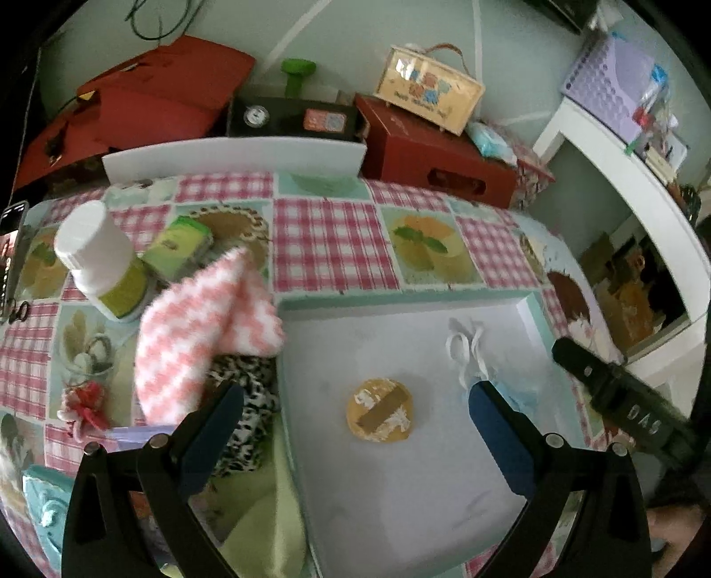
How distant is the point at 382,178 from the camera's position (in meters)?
0.41

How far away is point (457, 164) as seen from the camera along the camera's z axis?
429 mm

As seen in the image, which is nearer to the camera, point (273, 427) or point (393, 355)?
point (273, 427)

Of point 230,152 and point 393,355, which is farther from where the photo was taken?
point 230,152

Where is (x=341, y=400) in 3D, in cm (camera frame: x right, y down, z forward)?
(-0.9, 7.1, 19.7)

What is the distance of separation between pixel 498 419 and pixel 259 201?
29.5cm

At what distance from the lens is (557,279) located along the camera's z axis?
1.208ft

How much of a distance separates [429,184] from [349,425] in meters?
0.42

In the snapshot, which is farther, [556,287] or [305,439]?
[556,287]

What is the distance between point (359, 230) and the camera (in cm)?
29.3

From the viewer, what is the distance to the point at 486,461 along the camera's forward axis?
0.20 meters

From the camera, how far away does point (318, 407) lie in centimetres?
18.9

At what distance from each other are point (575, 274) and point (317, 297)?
0.49m

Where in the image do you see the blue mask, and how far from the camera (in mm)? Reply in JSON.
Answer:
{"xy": [515, 395], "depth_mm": 207}

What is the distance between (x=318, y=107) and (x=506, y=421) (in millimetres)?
385

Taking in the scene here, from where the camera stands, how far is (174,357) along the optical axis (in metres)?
0.13

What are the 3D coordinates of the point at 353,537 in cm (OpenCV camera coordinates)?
(-0.1, 16.6, 14.4)

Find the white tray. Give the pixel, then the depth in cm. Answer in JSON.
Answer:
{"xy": [400, 511], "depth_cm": 16.2}

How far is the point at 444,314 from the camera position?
0.861 ft
